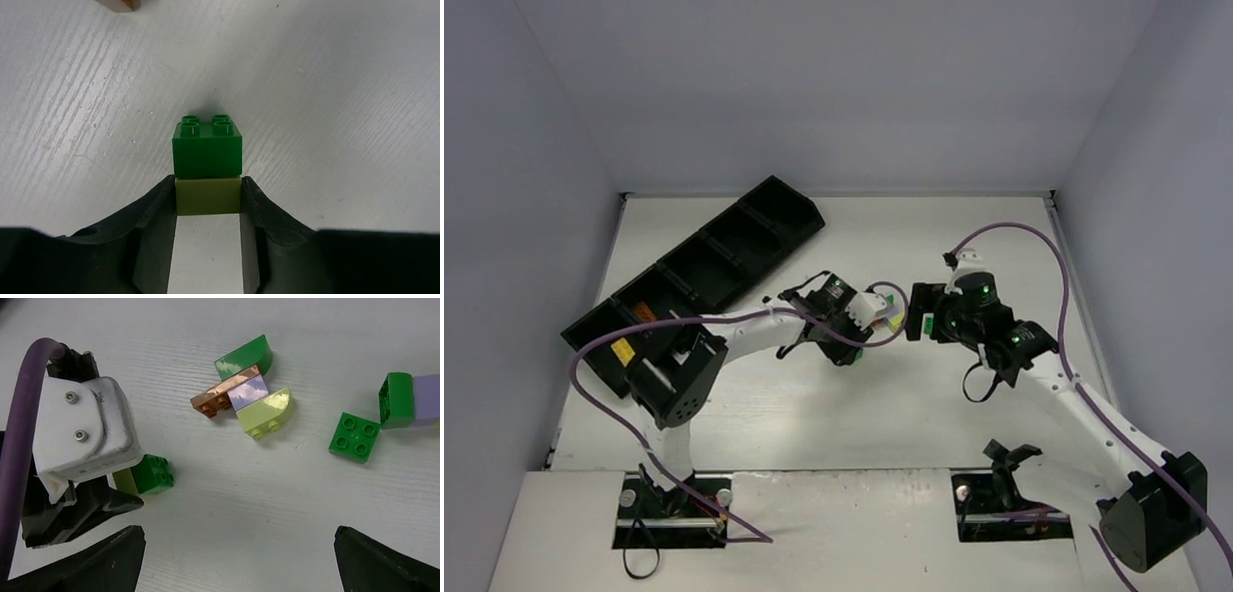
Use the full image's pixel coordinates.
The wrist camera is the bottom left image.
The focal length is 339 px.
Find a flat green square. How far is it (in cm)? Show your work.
Location: (354, 436)
Endpoints: (346, 459), (361, 418)
Apparent size = sqrt((361 - 346)^2 + (459 - 418)^2) = 44 px
Actual size ≈ 3.3 cm
Depth = focal length * actual size / apparent size = 339 * 3.3 / 44 = 25.4 cm
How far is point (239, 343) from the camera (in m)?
0.308
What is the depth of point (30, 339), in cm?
37.3
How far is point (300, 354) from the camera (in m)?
0.293
